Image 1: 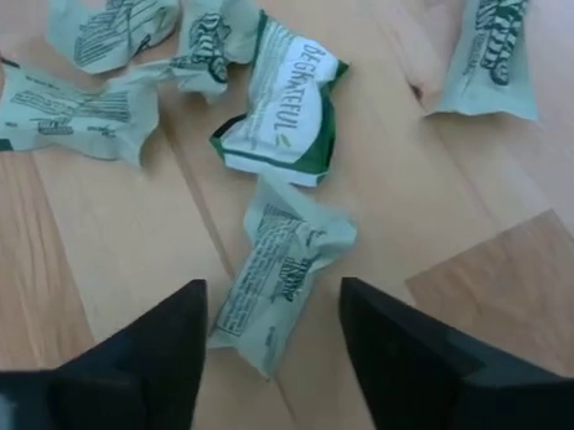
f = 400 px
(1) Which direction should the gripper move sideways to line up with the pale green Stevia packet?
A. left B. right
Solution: A
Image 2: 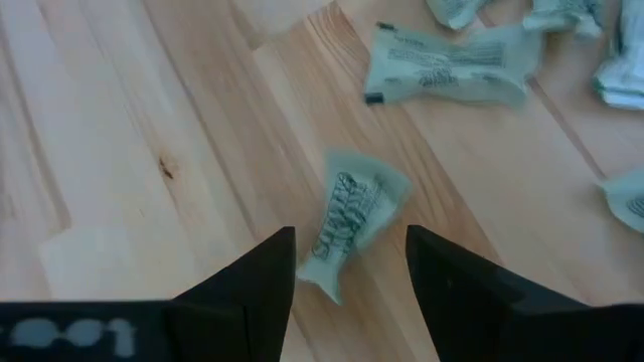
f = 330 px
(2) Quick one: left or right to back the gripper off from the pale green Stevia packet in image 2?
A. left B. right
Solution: A
